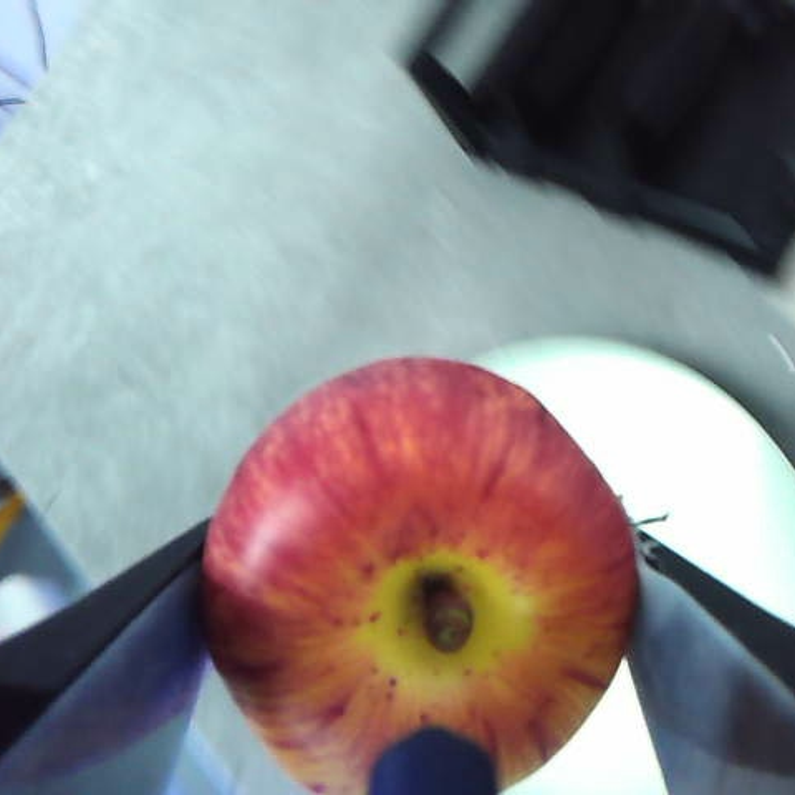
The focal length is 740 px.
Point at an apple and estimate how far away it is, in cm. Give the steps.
Position in the image: (418, 554)
Edges: (285, 412), (545, 759)
Apparent size = √((545 − 285)² + (759 − 412)²) = 434 px
Actual size ≈ 6.2 cm
Distance from the camera = focal length × actual size / apparent size = 740 × 6.2 / 434 = 10.6 cm
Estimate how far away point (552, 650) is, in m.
0.103
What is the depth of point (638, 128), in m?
0.328
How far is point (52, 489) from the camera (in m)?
0.480
